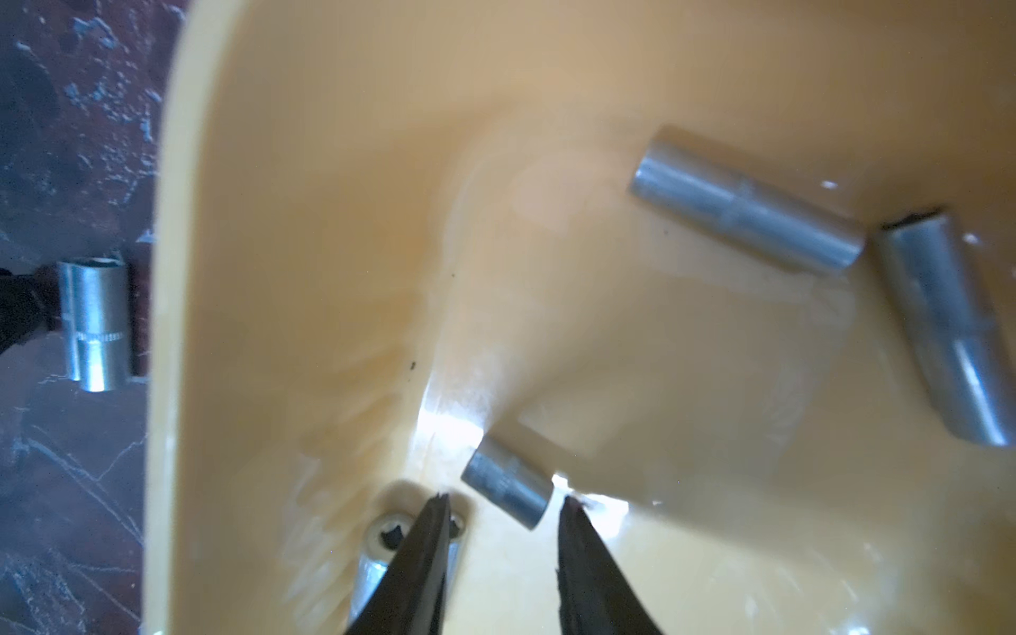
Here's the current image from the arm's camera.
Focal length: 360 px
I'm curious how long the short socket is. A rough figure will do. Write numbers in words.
Twenty-six millimetres.

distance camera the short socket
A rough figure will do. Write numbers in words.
One hundred four millimetres.

